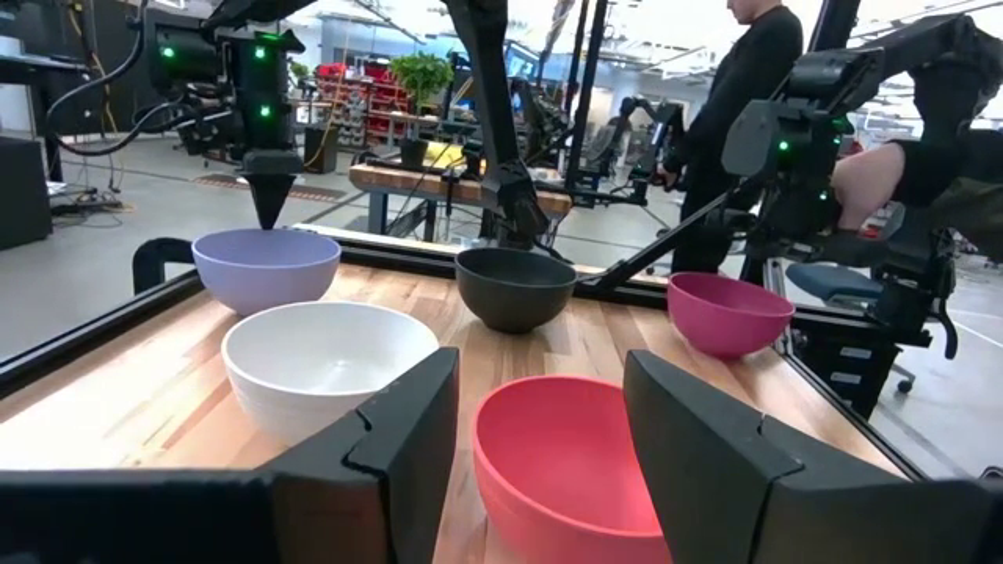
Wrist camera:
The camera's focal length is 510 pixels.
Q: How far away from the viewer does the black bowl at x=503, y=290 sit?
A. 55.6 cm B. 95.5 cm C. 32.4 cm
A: A
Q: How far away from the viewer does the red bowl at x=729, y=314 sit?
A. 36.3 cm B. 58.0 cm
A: B
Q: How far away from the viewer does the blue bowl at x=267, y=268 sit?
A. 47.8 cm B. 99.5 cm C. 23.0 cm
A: A
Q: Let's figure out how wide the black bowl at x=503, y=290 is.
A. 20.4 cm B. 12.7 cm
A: B
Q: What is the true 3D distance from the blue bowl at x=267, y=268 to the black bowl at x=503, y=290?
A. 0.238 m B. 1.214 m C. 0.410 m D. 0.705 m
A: A
